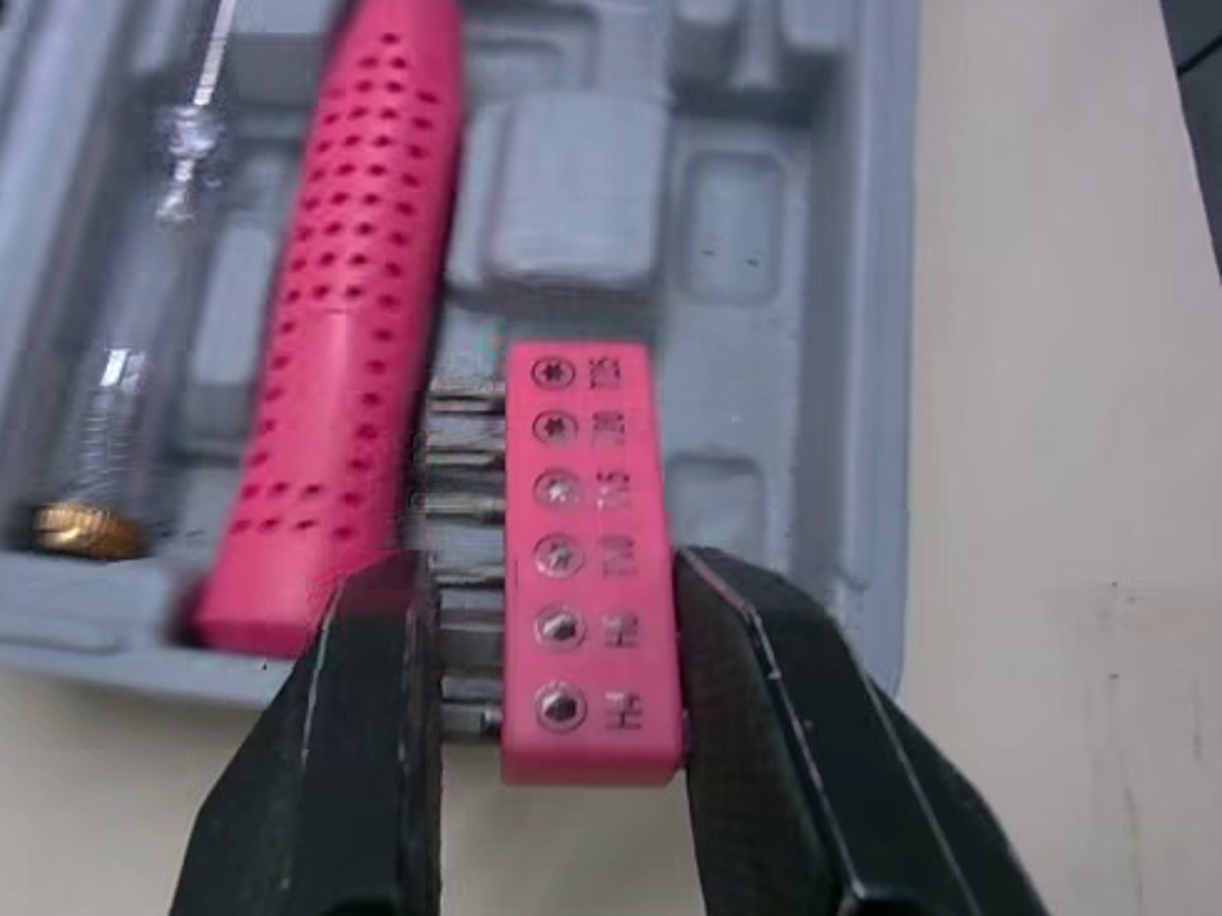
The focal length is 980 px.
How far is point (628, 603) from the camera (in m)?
0.094
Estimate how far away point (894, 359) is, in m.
0.120
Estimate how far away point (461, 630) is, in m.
0.101
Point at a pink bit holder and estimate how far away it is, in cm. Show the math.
Location: (591, 566)
Endpoints: (506, 563), (670, 563)
Size in pixels = 670 - 506 = 164 px
Real size ≈ 1.6 cm
Depth = focal length × real size / size in pixels = 980 × 1.6 / 164 = 9.6 cm
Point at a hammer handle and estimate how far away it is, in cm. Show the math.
Location: (329, 324)
Endpoints: (273, 302), (430, 340)
Size in pixels = √((430 - 273)² + (340 - 302)²) = 162 px
Real size ≈ 2.2 cm
Depth = focal length × real size / size in pixels = 980 × 2.2 / 162 = 13.3 cm
